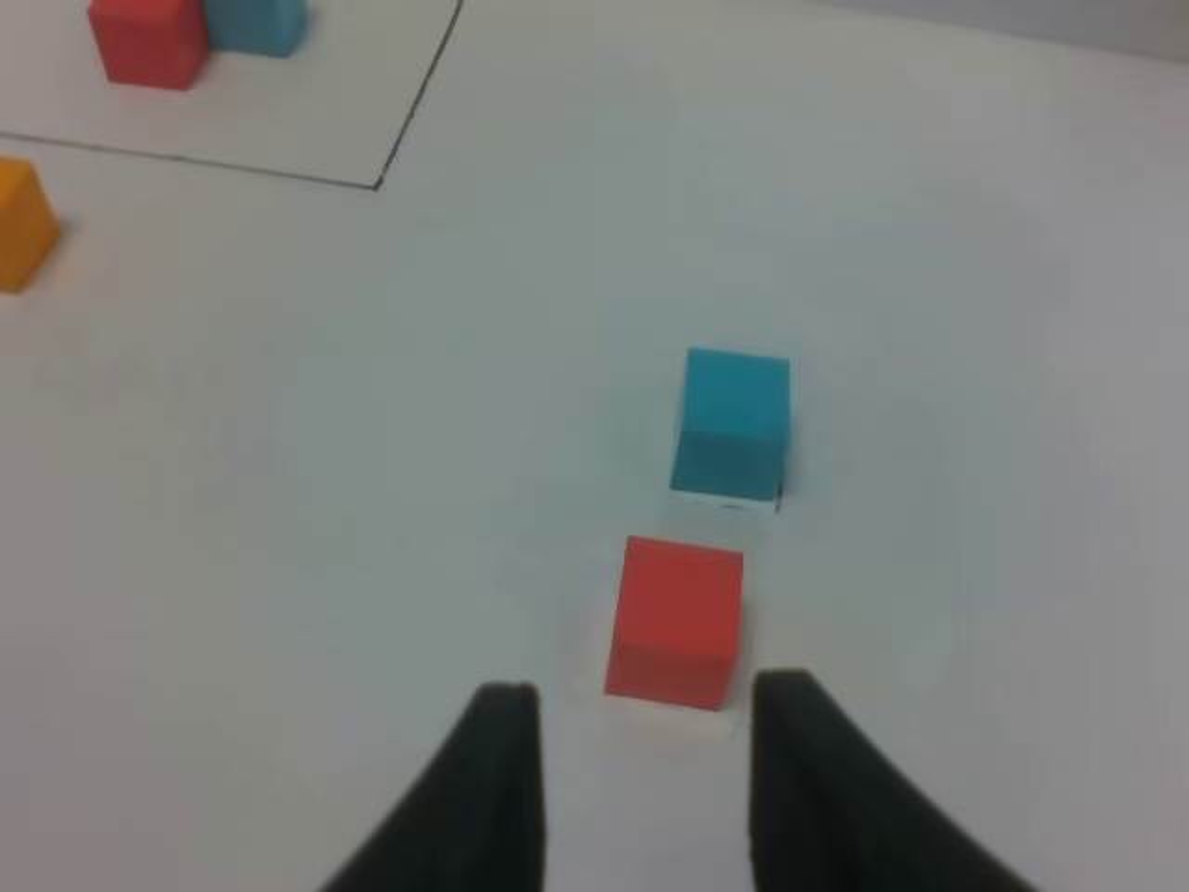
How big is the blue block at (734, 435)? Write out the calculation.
Physical span ≈ 5.4 cm
Edges: (726, 497), (745, 355)
Apparent span = √((745 − 726)² + (497 − 355)²) = 143 px
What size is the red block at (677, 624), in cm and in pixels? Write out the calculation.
Physical span ≈ 5.1 cm
Edges: (666, 701), (690, 547)
Apparent span = √((690 − 666)² + (701 − 547)²) = 156 px
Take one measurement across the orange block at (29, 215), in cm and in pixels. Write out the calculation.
Physical span ≈ 4.8 cm
Edges: (29, 164), (29, 281)
Apparent span = 281 − 164 = 117 px
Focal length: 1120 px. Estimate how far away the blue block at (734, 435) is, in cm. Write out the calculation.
Distance from the camera = focal length × physical span / apparent span = 1120 × 5.4 / 143 = 42.3 cm
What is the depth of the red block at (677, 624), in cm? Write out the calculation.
Distance from the camera = focal length × physical span / apparent span = 1120 × 5.1 / 156 = 36.6 cm
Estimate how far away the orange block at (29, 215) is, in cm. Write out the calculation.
Distance from the camera = focal length × physical span / apparent span = 1120 × 4.8 / 117 = 45.9 cm
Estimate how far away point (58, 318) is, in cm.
46.1
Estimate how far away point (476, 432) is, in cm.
43.7
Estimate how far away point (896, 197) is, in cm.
54.3
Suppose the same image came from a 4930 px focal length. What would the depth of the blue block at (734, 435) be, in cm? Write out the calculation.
Distance from the camera = focal length × physical span / apparent span = 4930 × 5.4 / 143 = 186.2 cm
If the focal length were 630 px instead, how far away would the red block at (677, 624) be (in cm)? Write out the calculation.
Distance from the camera = focal length × physical span / apparent span = 630 × 5.1 / 156 = 20.6 cm
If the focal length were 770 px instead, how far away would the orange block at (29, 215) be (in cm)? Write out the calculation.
Distance from the camera = focal length × physical span / apparent span = 770 × 4.8 / 117 = 31.6 cm
